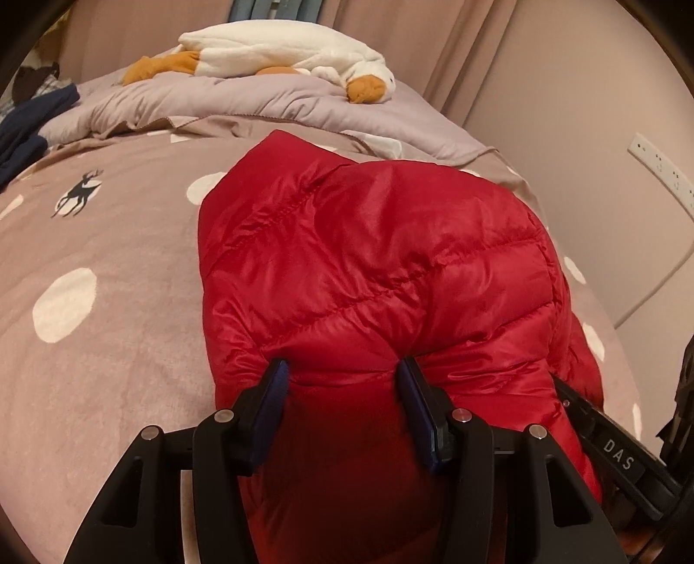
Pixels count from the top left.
Prompt: What's the distance to the surface at (193, 383) from the camera position? Answer in cm. A rough figure will do.
Response: 12cm

Prompt: How far is the lilac quilt seen at (260, 104) to the surface at (136, 347)? Answer in cm. A rough figure will do.
Response: 38cm

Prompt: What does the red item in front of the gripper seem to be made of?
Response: It seems to be made of shiny, padded synthetic fabric.

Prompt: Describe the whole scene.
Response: A black gripper is at a bed, with a puffy red quilted item in front of it. A white and orange plush bird lies on pale bedding at the back, and some dark clothing is on the left. Behind the bed are curtains, and a plain wall with a socket strip is on the right.

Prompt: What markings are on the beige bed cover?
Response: Pale spots and a dark deer

Prompt: Tell me how far into the scene the surface at (525, 327) sits, measured from the camera. Answer in cm. A rough figure will do.
Response: 10cm

